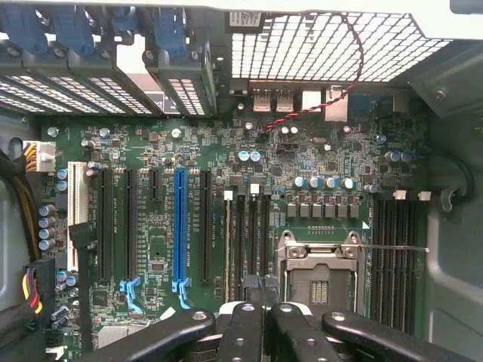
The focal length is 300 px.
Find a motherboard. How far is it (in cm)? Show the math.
Position in the image: (193, 205)
Endpoints: (45, 239), (420, 211)
Size in the image = sqrt((420 - 45)**2 + (239 - 211)**2) = 376 px
Real size ~ 31.2 cm
Distance = focal length * real size / size in the image = 300 * 31.2 / 376 = 24.9 cm
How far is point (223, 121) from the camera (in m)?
0.246
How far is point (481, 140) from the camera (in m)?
0.199
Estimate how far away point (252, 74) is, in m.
0.201
